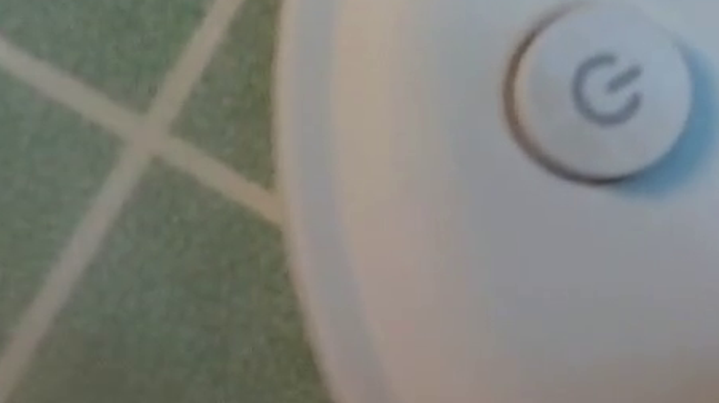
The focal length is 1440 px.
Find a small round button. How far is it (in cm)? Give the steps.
Pixel: (598, 80)
Edges: (529, 39), (670, 149)
Size in pixels = √((670 − 529)² + (149 − 39)²) = 179 px
Actual size ≈ 1.5 cm
Depth = focal length × actual size / size in pixels = 1440 × 1.5 / 179 = 12.1 cm
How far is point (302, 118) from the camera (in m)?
0.125
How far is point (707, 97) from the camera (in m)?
0.124
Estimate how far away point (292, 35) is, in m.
0.127
